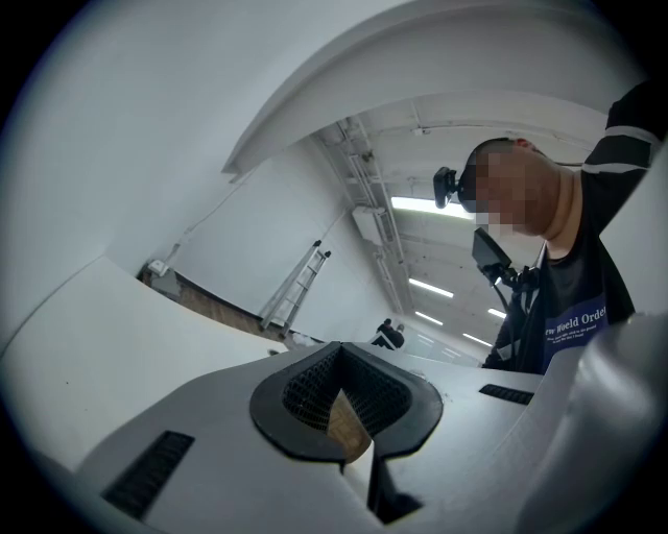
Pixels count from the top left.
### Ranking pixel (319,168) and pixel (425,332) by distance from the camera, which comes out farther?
Pixel (425,332)

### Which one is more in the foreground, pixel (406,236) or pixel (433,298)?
Pixel (406,236)

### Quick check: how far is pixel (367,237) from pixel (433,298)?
4.36m

